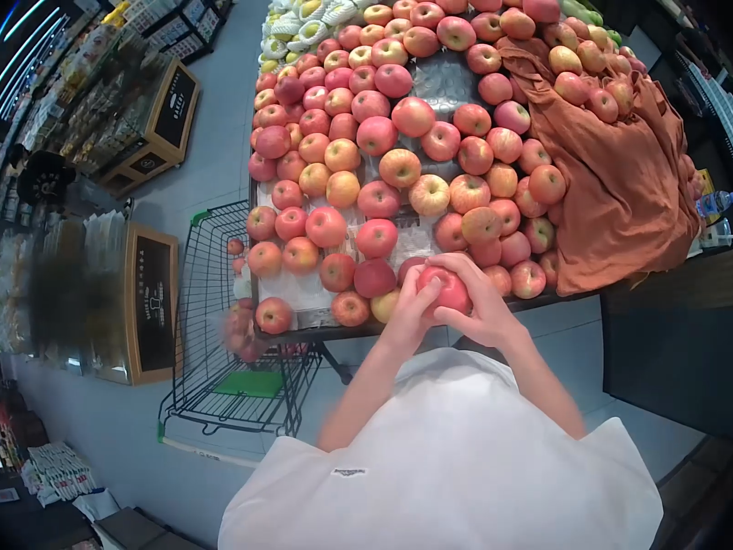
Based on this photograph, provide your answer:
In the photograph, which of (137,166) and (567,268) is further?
(137,166)

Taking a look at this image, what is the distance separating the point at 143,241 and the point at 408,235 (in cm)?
156.9

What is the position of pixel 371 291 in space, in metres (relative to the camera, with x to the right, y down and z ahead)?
(0.010, 0.030, 0.516)

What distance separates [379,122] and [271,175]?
28.8cm

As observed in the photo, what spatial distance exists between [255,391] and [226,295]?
46.0 centimetres

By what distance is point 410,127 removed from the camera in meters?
0.448

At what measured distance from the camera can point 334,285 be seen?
0.532 metres

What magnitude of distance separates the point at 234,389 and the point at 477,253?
0.869 meters

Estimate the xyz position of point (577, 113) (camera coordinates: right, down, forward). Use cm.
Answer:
(40.0, -30.0, 34.8)

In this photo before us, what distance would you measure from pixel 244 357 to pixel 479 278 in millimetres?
981

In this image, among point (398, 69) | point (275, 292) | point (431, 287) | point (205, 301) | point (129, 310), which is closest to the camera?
point (431, 287)

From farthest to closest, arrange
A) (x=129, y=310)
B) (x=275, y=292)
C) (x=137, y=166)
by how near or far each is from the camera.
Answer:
(x=137, y=166)
(x=129, y=310)
(x=275, y=292)

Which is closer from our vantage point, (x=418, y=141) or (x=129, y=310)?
(x=418, y=141)

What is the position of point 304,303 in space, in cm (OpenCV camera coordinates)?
(-13.4, 6.1, 59.7)

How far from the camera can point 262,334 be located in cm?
58.5

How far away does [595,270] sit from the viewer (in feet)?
1.465

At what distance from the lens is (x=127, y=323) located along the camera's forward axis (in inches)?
42.93

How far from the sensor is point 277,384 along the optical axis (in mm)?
883

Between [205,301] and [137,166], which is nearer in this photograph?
[205,301]

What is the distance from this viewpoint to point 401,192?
575 mm

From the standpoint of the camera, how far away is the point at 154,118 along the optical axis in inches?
50.96

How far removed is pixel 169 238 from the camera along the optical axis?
1.505 meters

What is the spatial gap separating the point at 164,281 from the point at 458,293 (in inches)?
68.35
